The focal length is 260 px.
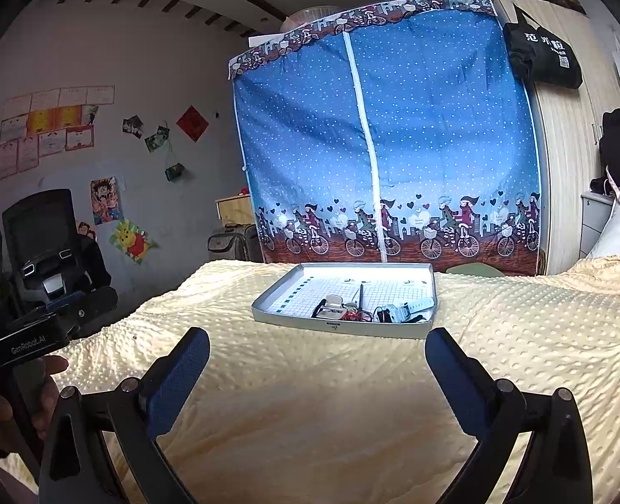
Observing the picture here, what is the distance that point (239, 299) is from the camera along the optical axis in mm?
580

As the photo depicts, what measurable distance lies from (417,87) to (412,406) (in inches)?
44.44

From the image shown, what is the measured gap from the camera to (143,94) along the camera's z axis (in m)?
1.780

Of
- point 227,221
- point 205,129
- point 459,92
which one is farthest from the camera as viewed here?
point 205,129

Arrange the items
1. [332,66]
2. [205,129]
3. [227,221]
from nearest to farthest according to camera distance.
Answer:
[332,66] → [227,221] → [205,129]

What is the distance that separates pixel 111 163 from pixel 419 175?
2317 millimetres

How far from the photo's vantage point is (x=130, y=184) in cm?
182.8

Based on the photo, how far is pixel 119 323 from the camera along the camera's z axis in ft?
1.702

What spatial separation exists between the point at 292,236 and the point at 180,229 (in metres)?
1.522

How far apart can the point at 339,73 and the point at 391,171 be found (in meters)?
0.549

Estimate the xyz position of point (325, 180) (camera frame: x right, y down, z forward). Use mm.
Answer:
(74, -346, 1203)

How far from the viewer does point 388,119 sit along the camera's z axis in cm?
96.7

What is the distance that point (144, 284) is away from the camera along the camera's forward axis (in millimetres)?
1970

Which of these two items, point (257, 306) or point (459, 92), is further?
point (459, 92)

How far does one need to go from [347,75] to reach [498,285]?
42.60 inches

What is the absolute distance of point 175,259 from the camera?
2290 mm

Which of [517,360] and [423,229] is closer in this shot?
[517,360]

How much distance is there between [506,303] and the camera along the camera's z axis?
14.03 inches

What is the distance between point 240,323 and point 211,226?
2.446m

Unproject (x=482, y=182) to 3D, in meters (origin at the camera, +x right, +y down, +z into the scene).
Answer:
(0.701, -0.289, 0.849)

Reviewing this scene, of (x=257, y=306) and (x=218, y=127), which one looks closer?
(x=257, y=306)

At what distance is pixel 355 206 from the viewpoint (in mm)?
1155

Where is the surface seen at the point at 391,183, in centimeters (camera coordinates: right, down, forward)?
(35.4, -30.0, 104.9)
